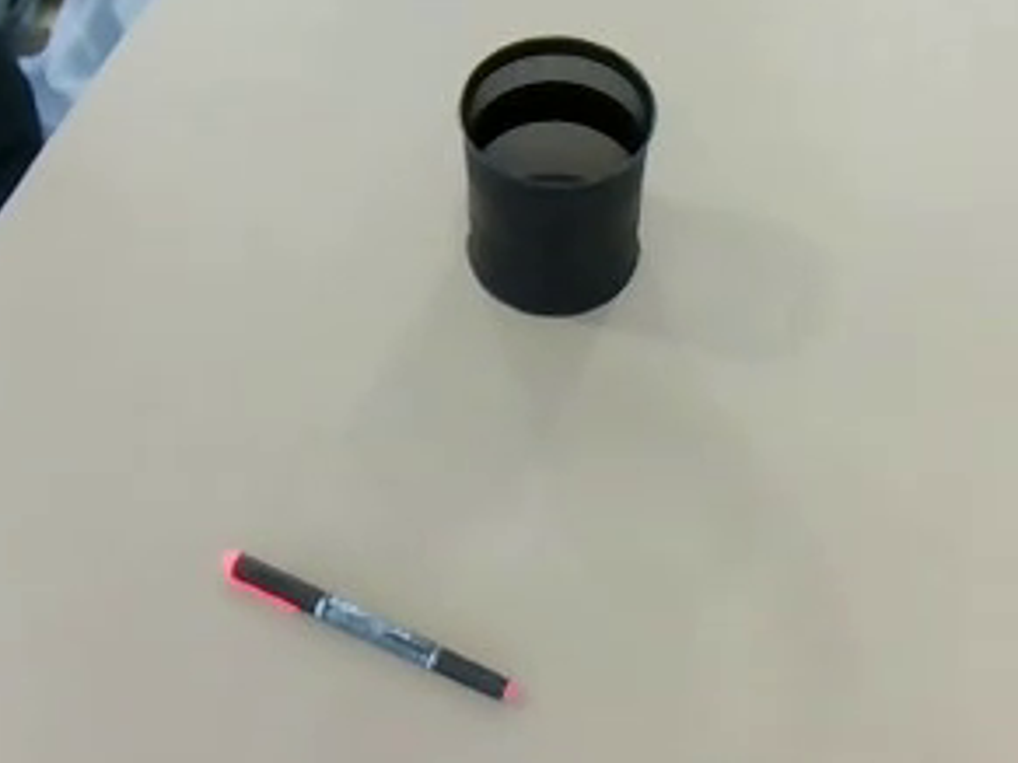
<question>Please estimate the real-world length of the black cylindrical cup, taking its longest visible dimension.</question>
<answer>About 123 millimetres</answer>
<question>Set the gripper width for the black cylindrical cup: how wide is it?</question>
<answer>About 71 millimetres</answer>
